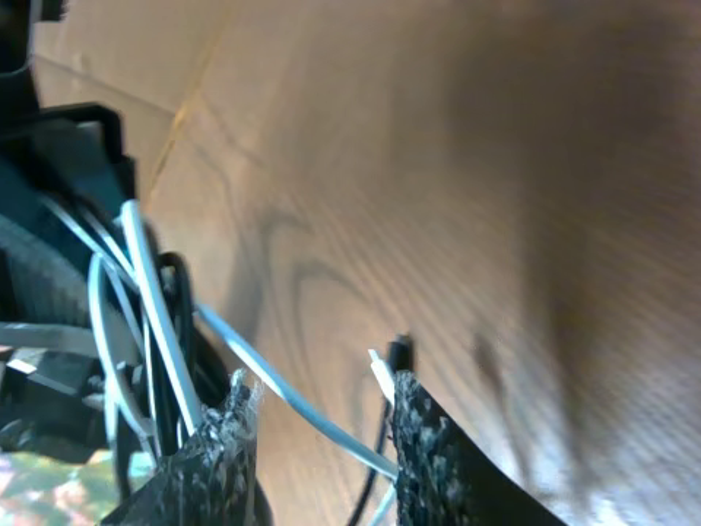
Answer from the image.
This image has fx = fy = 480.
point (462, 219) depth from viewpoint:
0.254m
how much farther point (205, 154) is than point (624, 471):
0.493m
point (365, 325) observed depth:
0.292m
